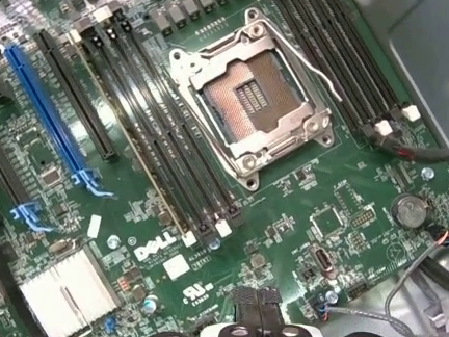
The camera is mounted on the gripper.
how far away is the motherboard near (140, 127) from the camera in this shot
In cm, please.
26 cm

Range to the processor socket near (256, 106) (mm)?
261 mm

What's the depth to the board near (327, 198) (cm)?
26 cm

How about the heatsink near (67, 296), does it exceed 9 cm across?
no

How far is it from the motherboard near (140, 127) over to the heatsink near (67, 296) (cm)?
11 cm

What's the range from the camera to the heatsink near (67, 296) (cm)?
24 cm

